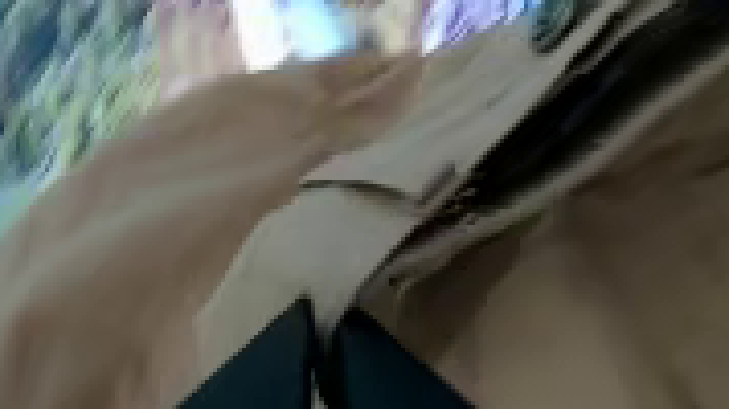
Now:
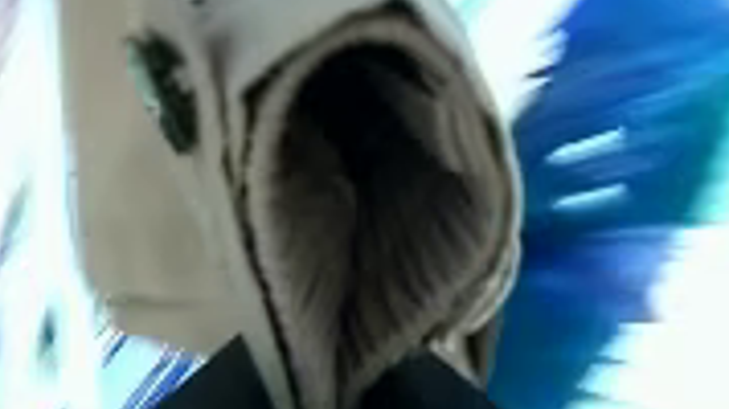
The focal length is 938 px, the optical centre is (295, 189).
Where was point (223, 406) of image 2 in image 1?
on the gripper
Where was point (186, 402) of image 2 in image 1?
on the gripper
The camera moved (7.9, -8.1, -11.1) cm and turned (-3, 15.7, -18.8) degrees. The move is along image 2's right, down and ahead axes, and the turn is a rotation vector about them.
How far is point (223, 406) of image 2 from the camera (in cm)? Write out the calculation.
In image 1: it moves with the camera, so can't triangulate
Depth ≈ 12.0 cm
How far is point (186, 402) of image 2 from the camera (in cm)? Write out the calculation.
In image 1: it moves with the camera, so can't triangulate
Depth ≈ 12.0 cm
